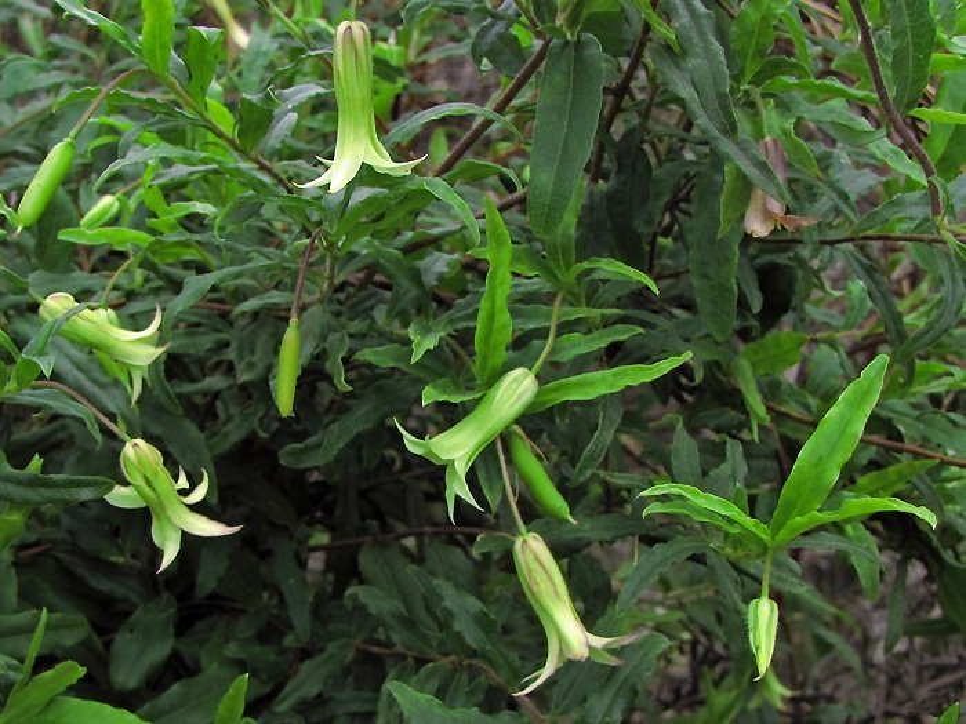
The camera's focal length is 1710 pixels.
Does the green leaf at [563, 128] sit beyond the 50 cm mark from the camera?

no

How far into the scene is the elongated green fruit at [287, 368], counting from the camera? Use a full sentence.

The distance between the lens and the elongated green fruit at [287, 368] is 33.7 cm.

What is the depth value of the green bell-shaped flower at [355, 113]? Use a full sentence.

In this image, the depth of the green bell-shaped flower at [355, 113] is roughly 32.0 cm.

I need the actual distance from the green leaf at [563, 128] to the elongated green fruit at [287, 368], not the on-screen one. Use a full sentence.

The straight-line distance between the green leaf at [563, 128] and the elongated green fruit at [287, 368] is 7.2 cm.

What's the range from the camera to the point at [912, 10]? Use a full sentence.

From the viewpoint of this photo, the point at [912, 10] is 32.3 cm away.

